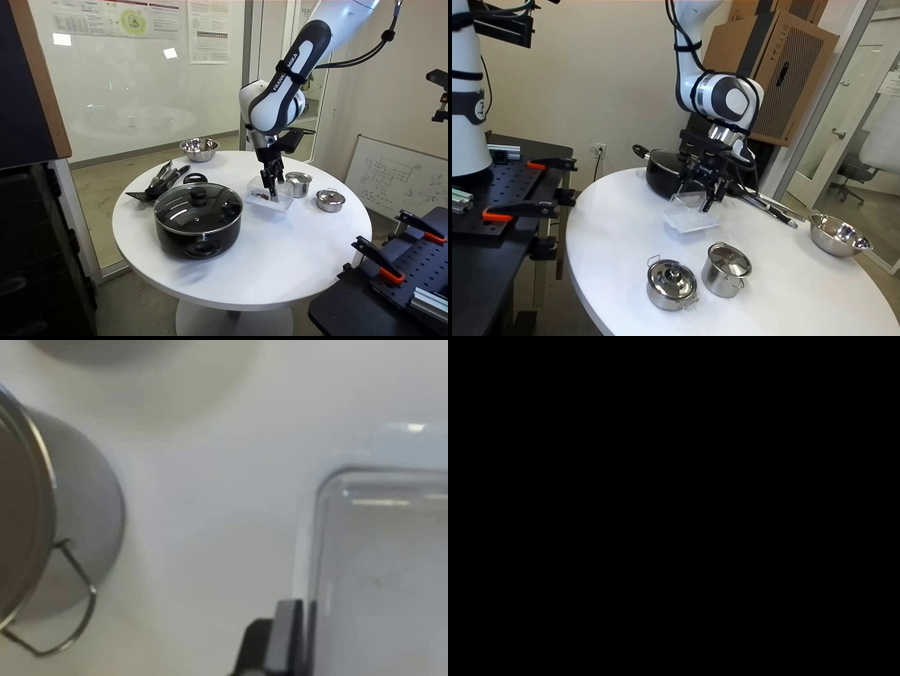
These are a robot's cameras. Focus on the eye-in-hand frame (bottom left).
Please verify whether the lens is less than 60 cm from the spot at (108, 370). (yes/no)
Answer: yes
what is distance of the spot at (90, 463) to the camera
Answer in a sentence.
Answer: The spot at (90, 463) has a depth from the camera of 26.4 cm.
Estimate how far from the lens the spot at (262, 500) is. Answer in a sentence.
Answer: In camera coordinates, the spot at (262, 500) has a depth of 27.2 cm.
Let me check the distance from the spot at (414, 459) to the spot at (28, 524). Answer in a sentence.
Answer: The vector from the spot at (414, 459) to the spot at (28, 524) has a length of 13.8 cm.
